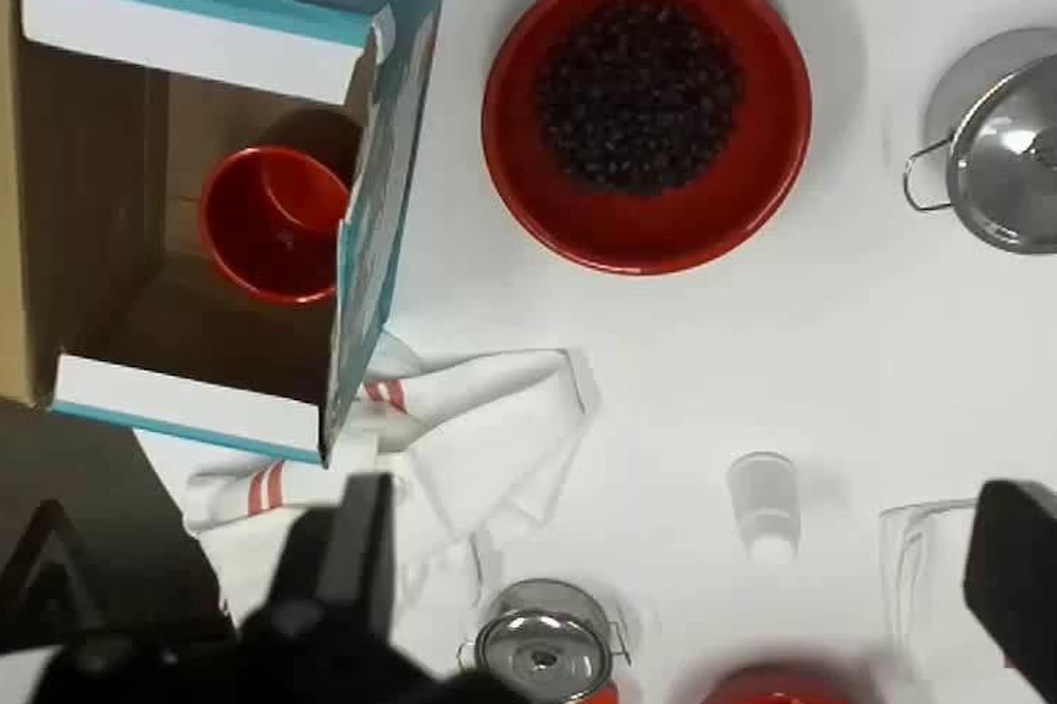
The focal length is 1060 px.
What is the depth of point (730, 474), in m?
0.71
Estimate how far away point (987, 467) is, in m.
0.68
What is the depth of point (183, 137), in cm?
63.5
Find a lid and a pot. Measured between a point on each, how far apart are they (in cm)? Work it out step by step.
Lid: pixel (545, 655), depth ≈ 77.8 cm
Pot: pixel (1050, 113), depth ≈ 49.2 cm
Gap in the image plane ≈ 39.0 cm
Depth gap = 77.8 - 49.2 = 28.6 cm
Straight-line distance = √(gap in the image plane² + depth gap²) = √(39.0² + 28.6²) = 48.4 cm
